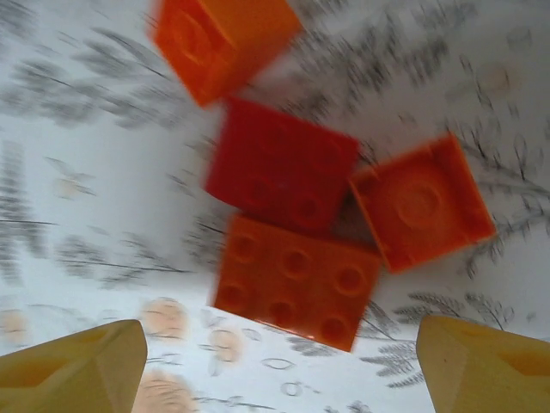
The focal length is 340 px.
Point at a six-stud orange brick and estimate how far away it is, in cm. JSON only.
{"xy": [296, 280], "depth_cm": 10.1}
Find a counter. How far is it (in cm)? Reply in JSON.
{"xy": [102, 198], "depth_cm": 13.3}
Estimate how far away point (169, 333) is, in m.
0.13
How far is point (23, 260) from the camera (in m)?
0.14
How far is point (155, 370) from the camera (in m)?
0.14
